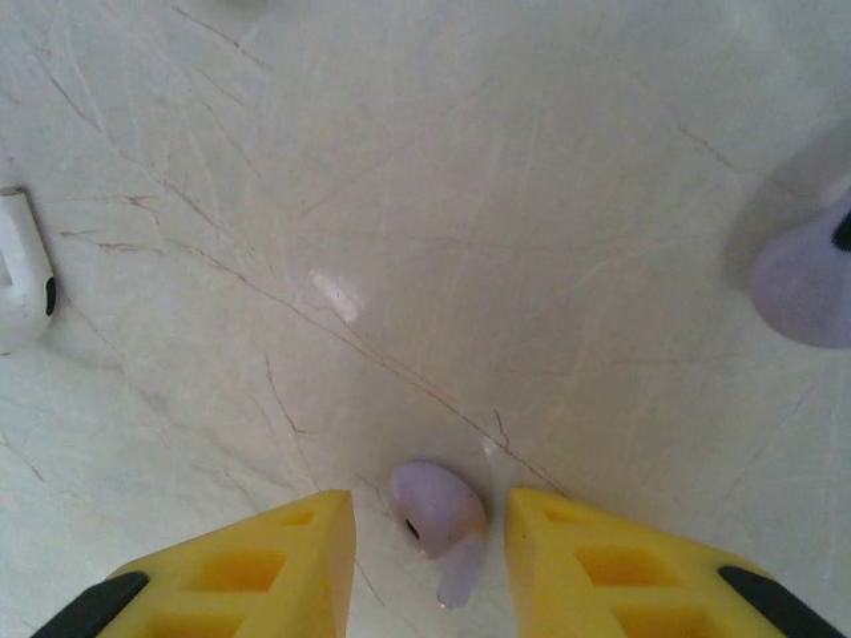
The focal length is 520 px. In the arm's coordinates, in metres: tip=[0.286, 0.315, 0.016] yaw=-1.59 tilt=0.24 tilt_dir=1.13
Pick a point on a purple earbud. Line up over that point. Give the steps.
Purple earbud: at (438, 508)
Where the gripper would land: (427, 517)
Offset right in the image ≈ 0.002 m
Offset up in the image ≈ 0.005 m
Image right, in the arm's axes = (cos(yaw), sin(yaw)) = (cos(-1.59), sin(-1.59)) = (-0.019, -1.000)
Image up, in the arm's axes = (-sin(yaw), cos(yaw)) = (1.000, -0.019)
Move = offset right · image right + offset up · image up = 0.002 · (-0.019, -1.000) + 0.005 · (1.000, -0.019) = (0.005, -0.002) m
Goal = tip + move = (0.286, 0.315) + (0.005, -0.002) = (0.291, 0.313) m
Distance to move = √(0.005² + (-0.002)²) = 0.005 m
Already lined up (within 0.02 m)? 0.005 < 0.02, so yes
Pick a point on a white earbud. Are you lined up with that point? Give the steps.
White earbud: at (24, 285)
Where the gripper would land: (427, 517)
Offset right in the image ≈ -0.077 m
Offset up in the image ≈ 0.040 m
Image right, in the arm's axes = (cos(yaw), sin(yaw)) = (cos(-1.59), sin(-1.59)) = (-0.019, -1.000)
Image up, in the arm's axes = (-sin(yaw), cos(yaw)) = (1.000, -0.019)
Move = offset right · image right + offset up · image up = -0.077 · (-0.019, -1.000) + 0.040 · (1.000, -0.019) = (0.041, 0.076) m
Goal = tip + move = (0.286, 0.315) + (0.041, 0.076) = (0.327, 0.391) m
Distance to move = √(0.041² + 0.076²) = 0.086 m
Lined up (within 0.02 m)? 0.086 ≥ 0.02, so no
